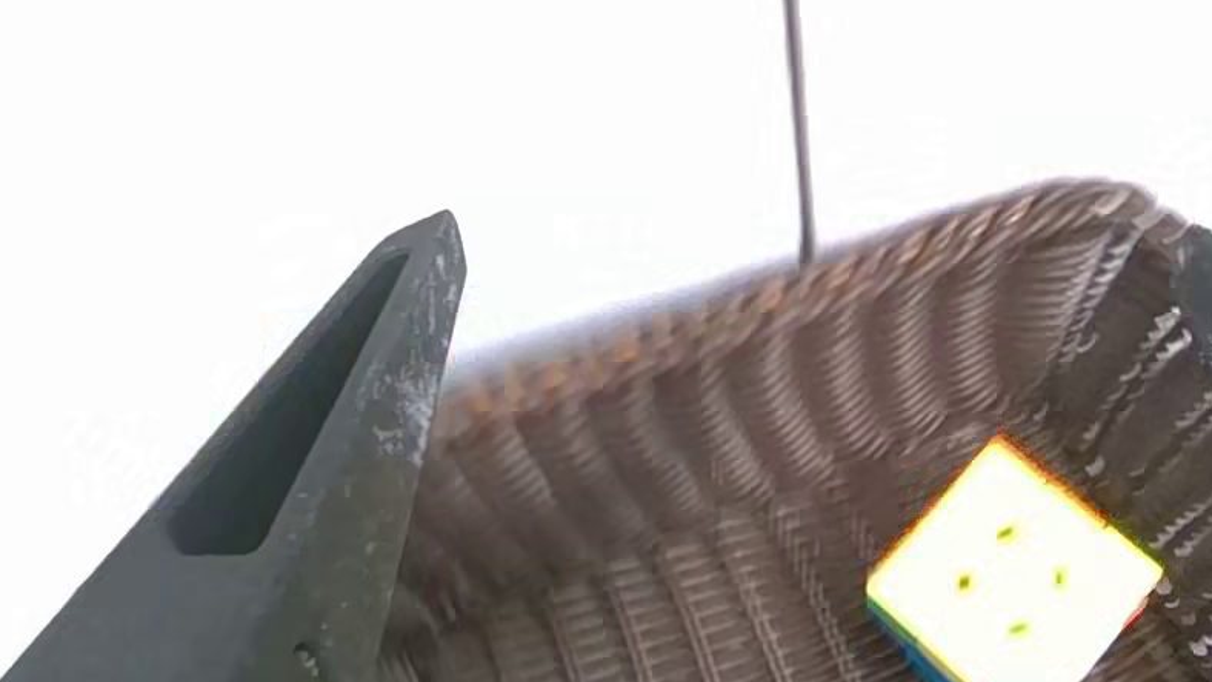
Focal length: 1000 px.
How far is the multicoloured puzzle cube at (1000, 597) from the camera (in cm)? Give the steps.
Physical span ≈ 5.9 cm
Edges: (912, 525), (1089, 669)
Span in pixels = √((1089 - 912)² + (669 - 525)²) = 228 px
Distance from the camera = focal length × physical span / span in pixels = 1000 × 5.9 / 228 = 25.9 cm
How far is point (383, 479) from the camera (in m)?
0.090
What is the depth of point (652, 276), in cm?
28.2
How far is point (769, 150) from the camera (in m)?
0.249
